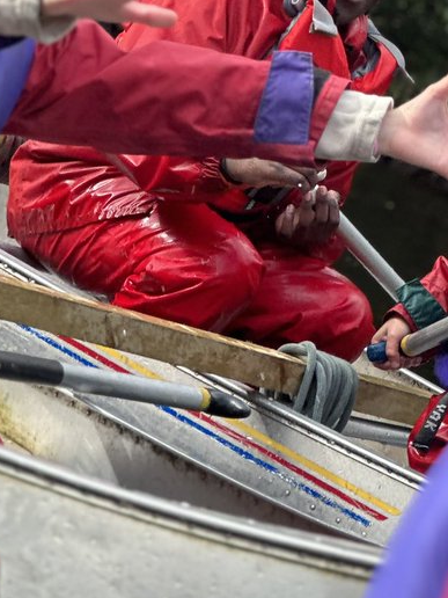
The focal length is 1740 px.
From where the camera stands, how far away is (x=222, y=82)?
3449mm

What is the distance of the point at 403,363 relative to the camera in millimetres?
5411

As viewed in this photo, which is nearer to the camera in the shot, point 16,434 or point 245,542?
point 245,542

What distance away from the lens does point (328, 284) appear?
5550 mm

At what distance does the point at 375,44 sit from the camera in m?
5.63

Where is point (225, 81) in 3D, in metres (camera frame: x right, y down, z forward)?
(0.00, -0.43, 3.45)

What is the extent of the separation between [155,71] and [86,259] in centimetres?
184

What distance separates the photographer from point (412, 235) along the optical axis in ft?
48.5

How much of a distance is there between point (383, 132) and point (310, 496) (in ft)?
4.91

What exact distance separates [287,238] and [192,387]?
1550 mm

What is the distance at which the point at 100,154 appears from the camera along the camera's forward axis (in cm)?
532

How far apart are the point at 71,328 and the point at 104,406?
302 millimetres

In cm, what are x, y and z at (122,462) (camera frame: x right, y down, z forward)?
(-26, 41, 447)

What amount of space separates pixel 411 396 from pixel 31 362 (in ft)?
7.38

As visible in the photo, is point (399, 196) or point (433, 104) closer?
point (433, 104)

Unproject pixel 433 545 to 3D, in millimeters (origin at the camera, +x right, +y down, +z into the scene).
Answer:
(183, 214, 1536)

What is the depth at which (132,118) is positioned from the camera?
352cm

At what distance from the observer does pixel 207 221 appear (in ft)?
16.8

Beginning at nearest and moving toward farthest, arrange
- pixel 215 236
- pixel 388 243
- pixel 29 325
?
pixel 29 325, pixel 215 236, pixel 388 243

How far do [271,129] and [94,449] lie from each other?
4.63 ft

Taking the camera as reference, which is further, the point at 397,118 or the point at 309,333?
the point at 309,333

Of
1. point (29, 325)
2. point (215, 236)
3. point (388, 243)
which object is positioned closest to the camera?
point (29, 325)

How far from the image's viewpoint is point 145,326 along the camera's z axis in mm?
4428
